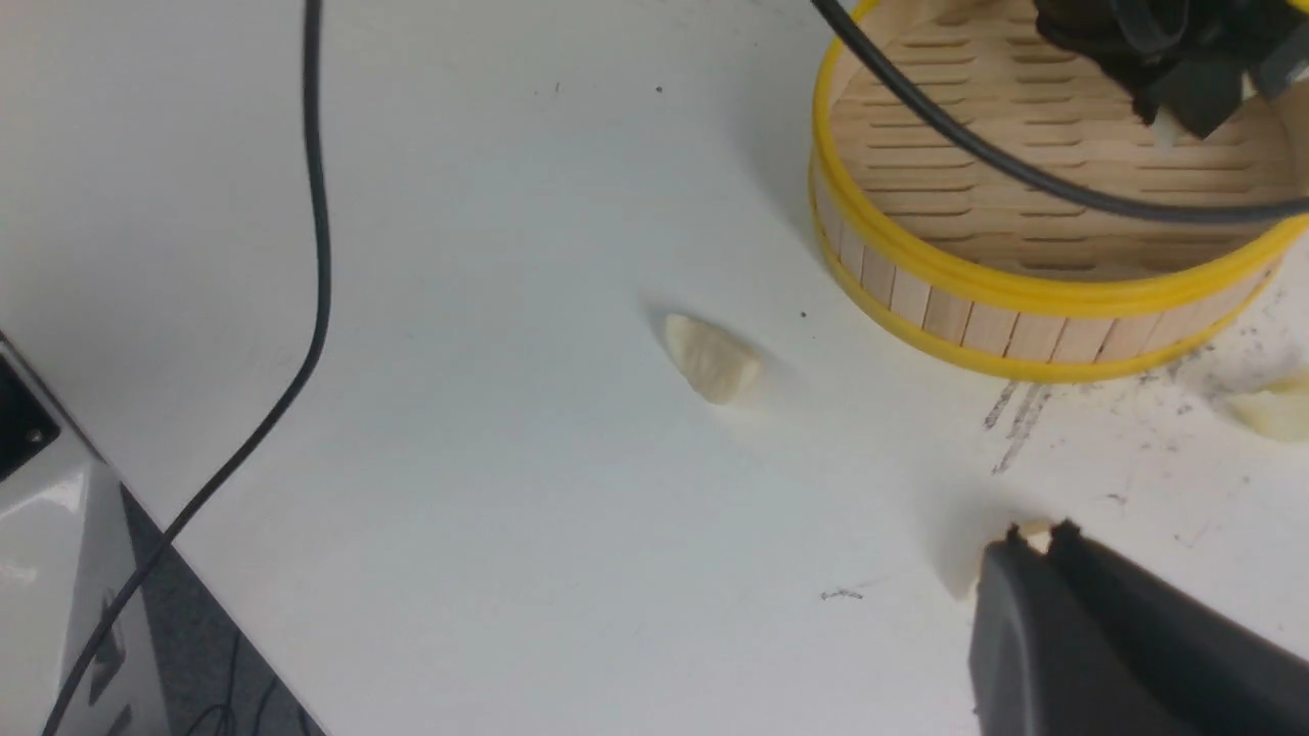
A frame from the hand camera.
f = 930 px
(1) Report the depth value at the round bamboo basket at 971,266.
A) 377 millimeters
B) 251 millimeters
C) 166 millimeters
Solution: A) 377 millimeters
